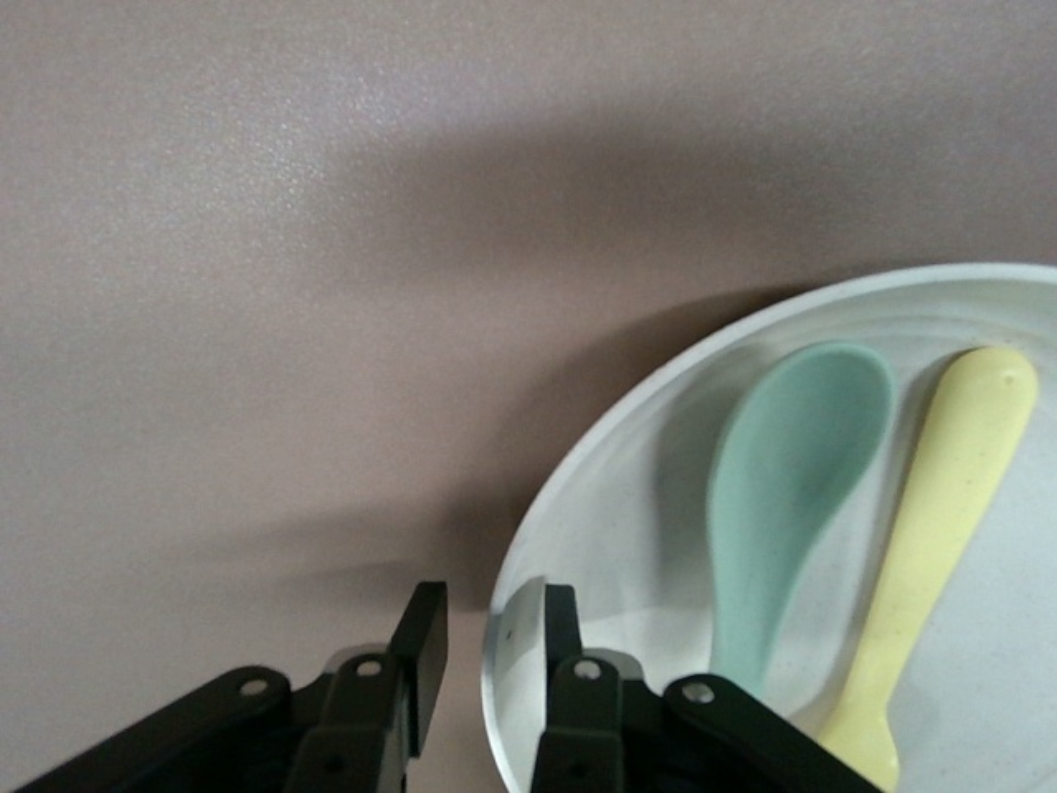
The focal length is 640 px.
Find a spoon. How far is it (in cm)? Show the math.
Location: (801, 436)
Opposite edges: (715, 617), (847, 342)
Apparent size = √((847 - 715)² + (617 - 342)²) = 305 px
Actual size ≈ 7.5 cm
Distance from the camera = focal length · actual size / apparent size = 640 · 7.5 / 305 = 15.7 cm
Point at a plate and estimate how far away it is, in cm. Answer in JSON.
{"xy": [615, 524], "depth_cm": 15.7}
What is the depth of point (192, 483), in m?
0.16
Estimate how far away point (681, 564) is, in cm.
16.4
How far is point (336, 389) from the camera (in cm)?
15.4
